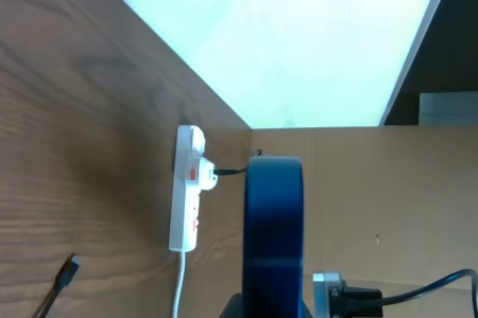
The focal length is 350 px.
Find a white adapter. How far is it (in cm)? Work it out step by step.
Position in the image: (194, 169)
Endpoints: (190, 250), (199, 128)
Size in pixels = √((199 - 190)² + (250 - 128)²) = 122 px
Physical size ≈ 20.2 cm
Depth = focal length · physical size / size in pixels = 350 · 20.2 / 122 = 58.0 cm
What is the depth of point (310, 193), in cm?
93.6
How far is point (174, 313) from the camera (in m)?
0.56
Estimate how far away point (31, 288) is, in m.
0.30
